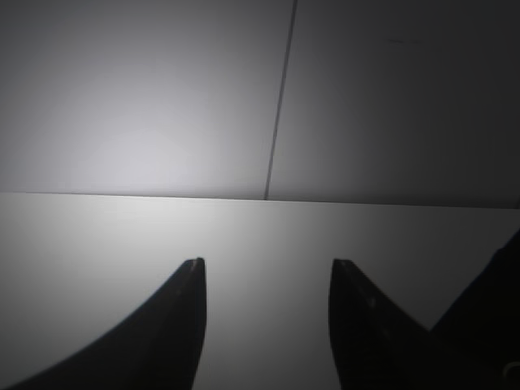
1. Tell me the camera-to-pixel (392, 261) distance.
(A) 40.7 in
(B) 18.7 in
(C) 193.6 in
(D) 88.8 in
B
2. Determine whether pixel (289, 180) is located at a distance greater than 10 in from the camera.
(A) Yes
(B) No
A
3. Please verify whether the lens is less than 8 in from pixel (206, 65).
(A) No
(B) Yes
A
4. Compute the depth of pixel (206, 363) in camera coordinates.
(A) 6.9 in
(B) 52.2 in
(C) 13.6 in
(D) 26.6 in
C
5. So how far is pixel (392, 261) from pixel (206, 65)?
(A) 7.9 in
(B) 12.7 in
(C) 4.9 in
B
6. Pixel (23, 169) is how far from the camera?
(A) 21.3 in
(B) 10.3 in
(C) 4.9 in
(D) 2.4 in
A
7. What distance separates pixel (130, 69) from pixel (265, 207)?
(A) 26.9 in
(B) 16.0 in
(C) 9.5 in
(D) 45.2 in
C
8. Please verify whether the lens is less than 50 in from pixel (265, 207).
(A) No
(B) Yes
B
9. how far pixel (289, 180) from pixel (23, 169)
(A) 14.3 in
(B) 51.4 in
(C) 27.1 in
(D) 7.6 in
A
